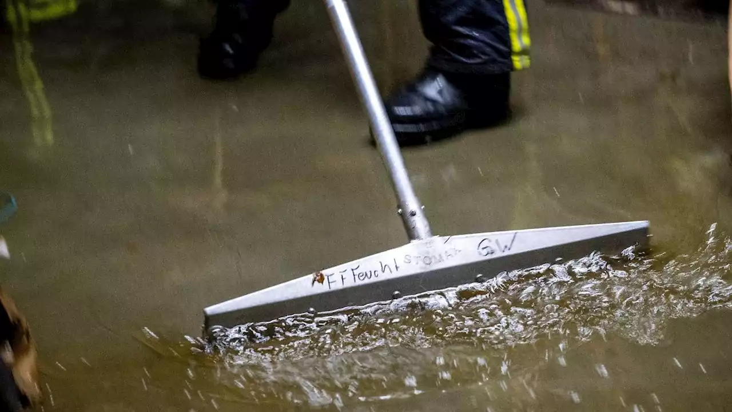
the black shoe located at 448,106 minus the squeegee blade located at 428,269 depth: 0.48 m
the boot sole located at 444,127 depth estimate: 2.17 m
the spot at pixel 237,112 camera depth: 2.29 m
